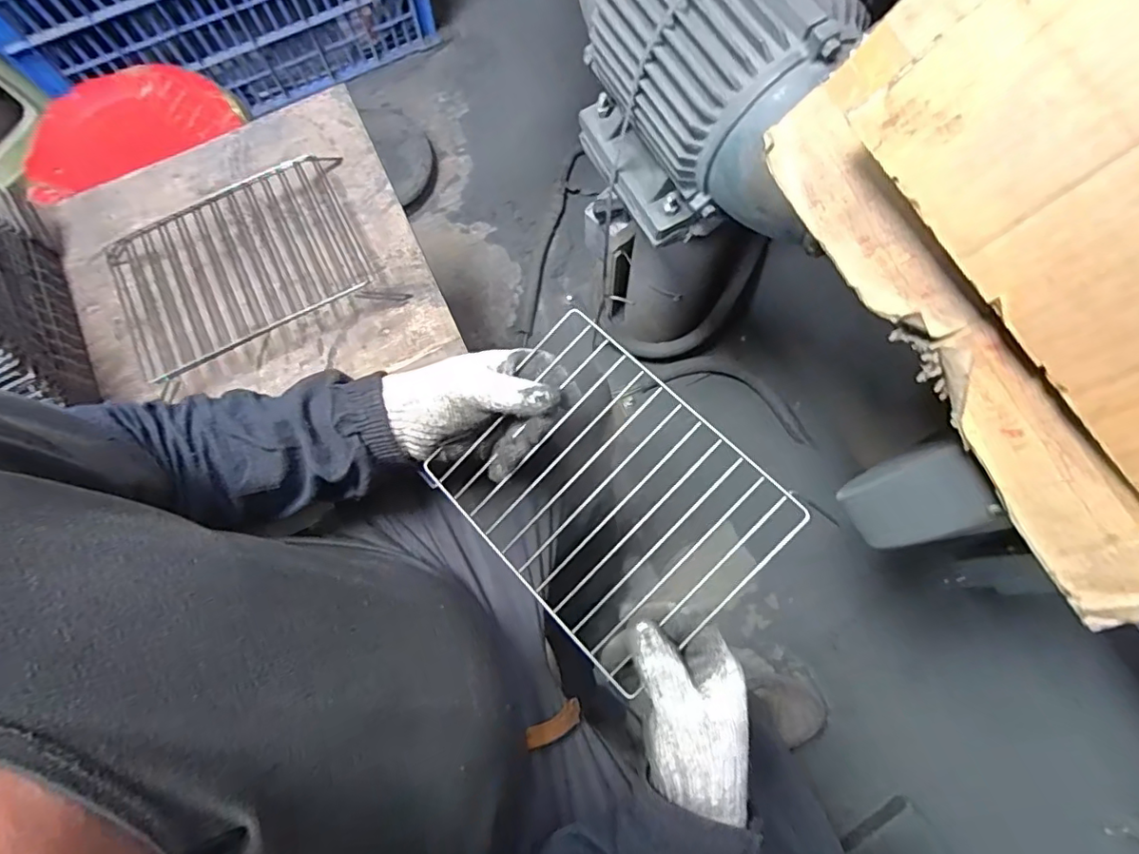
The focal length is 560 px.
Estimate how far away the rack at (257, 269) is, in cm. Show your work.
Edge pixels: (127, 326), (353, 217)
True span ≈ 28.4 cm
Span in pixels = √((353 − 127)² + (326 − 217)²) = 251 px
Depth = focal length × true span / span in pixels = 560 × 28.4 / 251 = 63.4 cm
